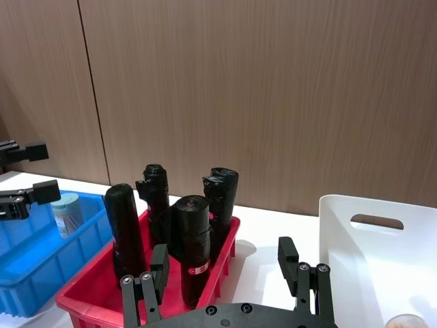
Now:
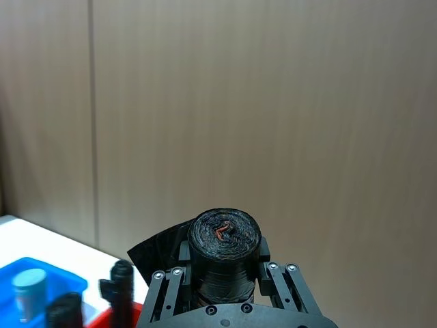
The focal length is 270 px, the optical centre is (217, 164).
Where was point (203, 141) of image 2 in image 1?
[205, 57]
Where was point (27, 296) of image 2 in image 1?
[67, 214]
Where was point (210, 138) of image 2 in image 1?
[211, 53]
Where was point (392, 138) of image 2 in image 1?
[378, 23]
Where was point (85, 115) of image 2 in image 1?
[79, 52]
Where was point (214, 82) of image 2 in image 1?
out of view
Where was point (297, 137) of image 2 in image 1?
[293, 37]
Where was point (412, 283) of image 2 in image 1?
[397, 151]
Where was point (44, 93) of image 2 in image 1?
[28, 34]
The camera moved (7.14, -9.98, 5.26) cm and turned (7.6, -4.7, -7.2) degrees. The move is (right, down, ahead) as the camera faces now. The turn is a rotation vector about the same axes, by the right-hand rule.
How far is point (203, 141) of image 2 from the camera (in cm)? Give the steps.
In image 1: (205, 57)
Lens distortion: small
Corrected for the turn = (205, 57) rotated by (-7.6, 4.7, 7.2) degrees = (238, 97)
Parallax in y = 97 − 141 = -44 px
Pixels from centre = 97 − 164 = -67 px
Depth = (focal length × move down − pixels from centre × move ahead) / parallax = (270 × (-9.98) − (-67) × 5.26) / (-44) = (-2694.6 − (-352.42)) / (-44) = -2342.18 / (-44) = 53.2 cm
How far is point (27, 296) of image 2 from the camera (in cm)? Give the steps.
In image 1: (67, 214)
Lens distortion: small
Corrected for the turn = (67, 214) rotated by (-7.6, 4.7, 7.2) degrees = (84, 231)
Parallax in y = 231 − 296 = -65 px
Pixels from centre = 231 − 164 = 67 px
Depth = (focal length × move down − pixels from centre × move ahead) / parallax = (270 × (-9.98) − 67 × 5.26) / (-65) = (-2694.6 − 352.42) / (-65) = -3047.02 / (-65) = 46.9 cm
